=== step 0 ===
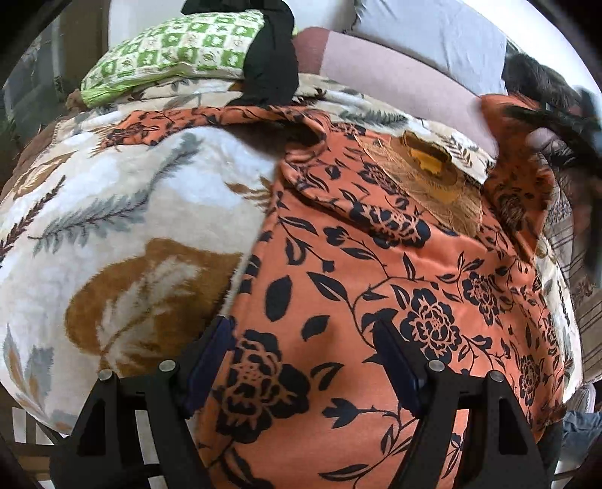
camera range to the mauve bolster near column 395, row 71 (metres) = 0.426
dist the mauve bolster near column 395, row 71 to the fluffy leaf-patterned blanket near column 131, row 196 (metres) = 0.656
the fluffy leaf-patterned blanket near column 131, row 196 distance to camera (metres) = 0.187
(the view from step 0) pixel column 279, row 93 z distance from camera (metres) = 0.356
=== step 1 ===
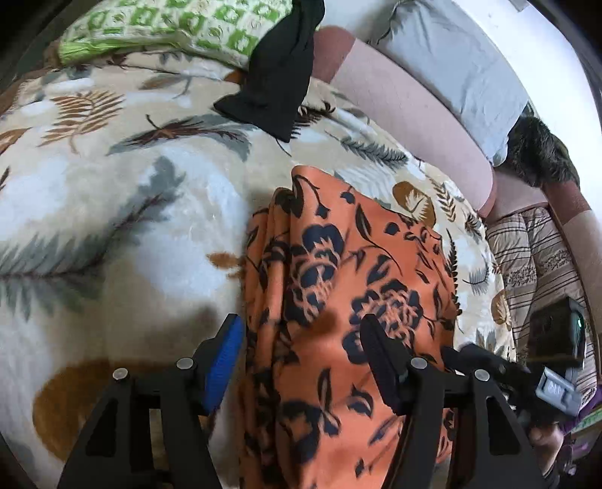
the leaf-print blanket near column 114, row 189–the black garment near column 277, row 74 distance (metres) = 0.302
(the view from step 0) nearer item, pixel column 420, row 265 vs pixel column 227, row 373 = pixel column 227, row 373
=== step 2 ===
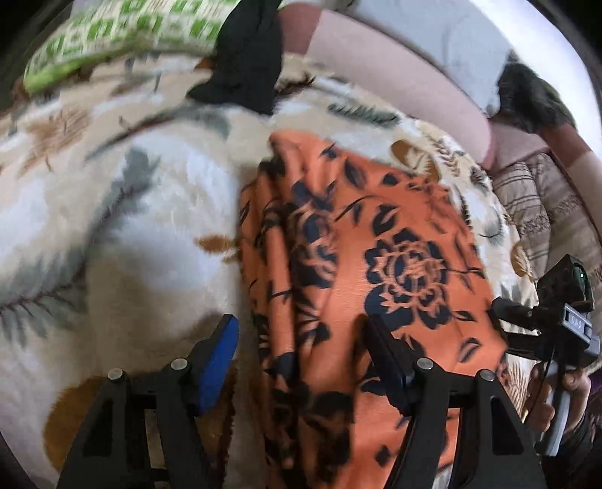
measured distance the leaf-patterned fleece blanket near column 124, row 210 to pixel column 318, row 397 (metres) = 0.139
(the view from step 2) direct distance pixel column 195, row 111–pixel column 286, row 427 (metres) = 0.294
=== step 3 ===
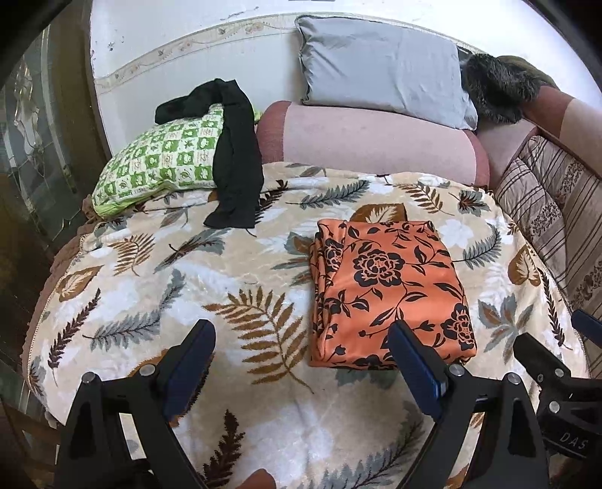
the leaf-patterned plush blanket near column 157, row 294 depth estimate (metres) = 0.336
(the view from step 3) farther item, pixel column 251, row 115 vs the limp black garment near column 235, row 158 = pixel column 251, row 115
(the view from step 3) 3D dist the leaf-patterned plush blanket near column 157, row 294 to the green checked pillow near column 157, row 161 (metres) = 0.353
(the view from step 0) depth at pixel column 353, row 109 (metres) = 0.425
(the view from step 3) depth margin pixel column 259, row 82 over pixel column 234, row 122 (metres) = 0.160
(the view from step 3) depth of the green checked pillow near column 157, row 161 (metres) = 0.468
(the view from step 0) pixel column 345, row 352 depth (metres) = 0.144
